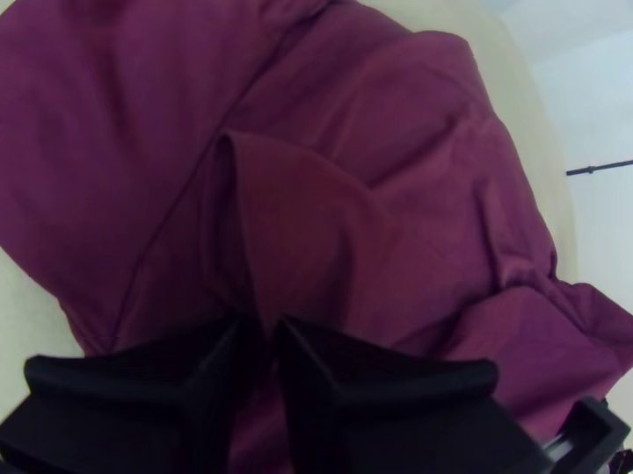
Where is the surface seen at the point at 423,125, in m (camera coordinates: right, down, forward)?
(0.069, -0.069, 0.173)

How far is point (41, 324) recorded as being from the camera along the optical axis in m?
0.075

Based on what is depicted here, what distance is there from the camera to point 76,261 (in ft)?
0.255

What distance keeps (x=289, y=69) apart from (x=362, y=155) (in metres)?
0.055

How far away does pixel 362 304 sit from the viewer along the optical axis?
0.138 m

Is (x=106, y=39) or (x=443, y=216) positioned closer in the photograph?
(x=106, y=39)

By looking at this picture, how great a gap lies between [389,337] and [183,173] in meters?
0.124

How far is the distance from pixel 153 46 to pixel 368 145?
112 millimetres

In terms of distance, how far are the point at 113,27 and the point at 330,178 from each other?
0.118 meters

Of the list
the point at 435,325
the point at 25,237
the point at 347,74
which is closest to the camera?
the point at 25,237

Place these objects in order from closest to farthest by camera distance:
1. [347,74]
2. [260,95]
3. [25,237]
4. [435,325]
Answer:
[25,237]
[260,95]
[347,74]
[435,325]

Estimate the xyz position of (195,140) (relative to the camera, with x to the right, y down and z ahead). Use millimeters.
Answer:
(-43, -36, 100)

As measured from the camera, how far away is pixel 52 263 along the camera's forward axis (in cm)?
7.5

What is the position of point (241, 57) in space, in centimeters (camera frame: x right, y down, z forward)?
(-3.0, -8.0, 11.5)

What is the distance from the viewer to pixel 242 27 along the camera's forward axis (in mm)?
116

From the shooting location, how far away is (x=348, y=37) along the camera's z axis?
0.467 ft

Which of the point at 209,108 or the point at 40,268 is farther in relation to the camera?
the point at 209,108

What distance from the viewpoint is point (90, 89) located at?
81 millimetres

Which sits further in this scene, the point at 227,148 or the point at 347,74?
the point at 347,74

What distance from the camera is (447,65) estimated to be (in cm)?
18.7

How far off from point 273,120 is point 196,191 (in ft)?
0.146

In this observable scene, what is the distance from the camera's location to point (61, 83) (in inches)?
2.90

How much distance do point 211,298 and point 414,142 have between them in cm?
14.0
